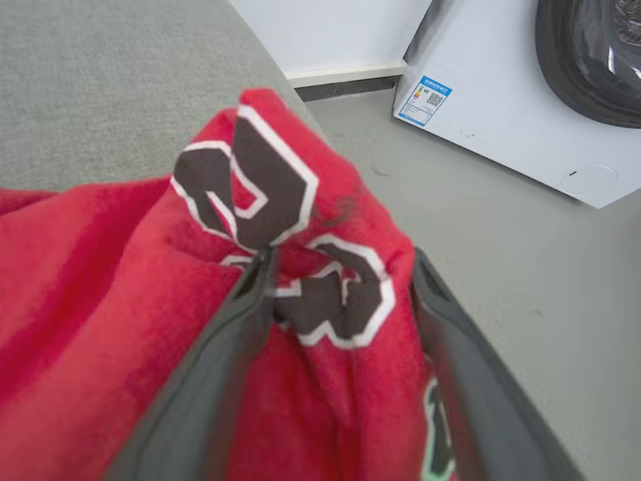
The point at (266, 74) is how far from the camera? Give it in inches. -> 8.1 in
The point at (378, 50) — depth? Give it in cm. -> 65.1 cm
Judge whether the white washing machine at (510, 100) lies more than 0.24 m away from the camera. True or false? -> True
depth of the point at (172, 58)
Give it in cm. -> 18.2 cm
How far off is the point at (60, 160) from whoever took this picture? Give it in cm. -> 13.1 cm
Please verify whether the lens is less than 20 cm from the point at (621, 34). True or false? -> False
